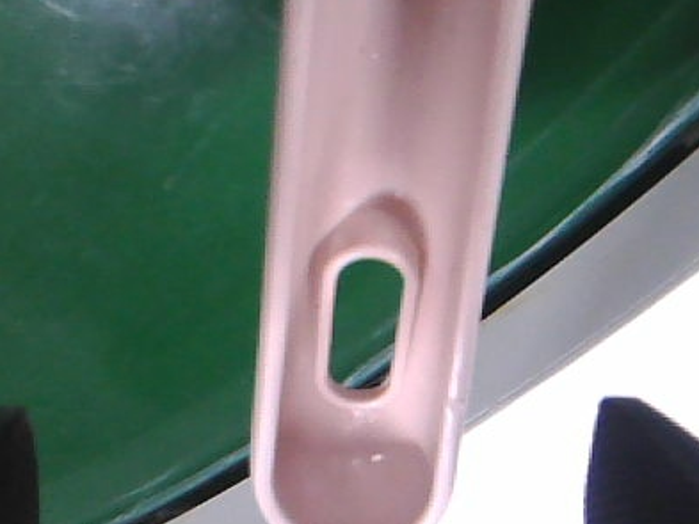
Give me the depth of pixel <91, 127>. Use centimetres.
21.0 centimetres
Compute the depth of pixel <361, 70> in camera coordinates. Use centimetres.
13.6 centimetres
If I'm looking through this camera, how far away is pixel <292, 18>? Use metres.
0.142 metres
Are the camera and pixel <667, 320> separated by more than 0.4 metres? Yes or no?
no
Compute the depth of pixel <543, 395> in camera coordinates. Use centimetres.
20.5 centimetres
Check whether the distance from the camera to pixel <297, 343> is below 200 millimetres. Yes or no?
yes
